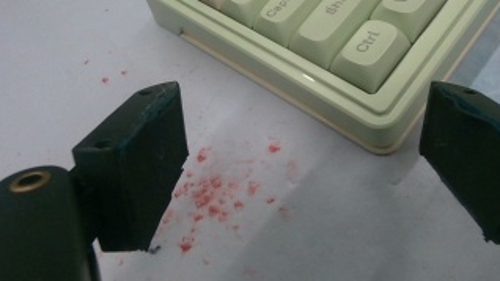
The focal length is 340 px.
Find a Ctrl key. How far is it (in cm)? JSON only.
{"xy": [365, 62], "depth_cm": 10.8}
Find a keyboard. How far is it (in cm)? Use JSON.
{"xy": [345, 19], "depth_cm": 11.7}
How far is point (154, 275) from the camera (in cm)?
12.8
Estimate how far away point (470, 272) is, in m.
0.100
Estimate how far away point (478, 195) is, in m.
0.082
